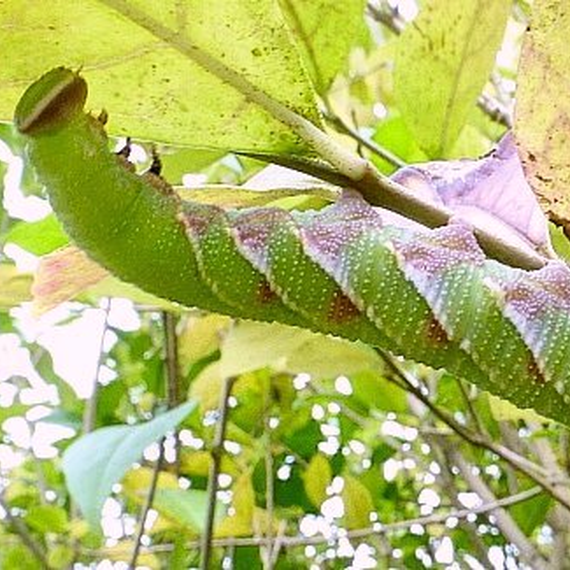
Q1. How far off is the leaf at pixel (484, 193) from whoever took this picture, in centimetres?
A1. 20

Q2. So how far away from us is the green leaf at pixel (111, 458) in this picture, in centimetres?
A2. 25

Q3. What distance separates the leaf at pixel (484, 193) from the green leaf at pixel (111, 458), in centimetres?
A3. 8

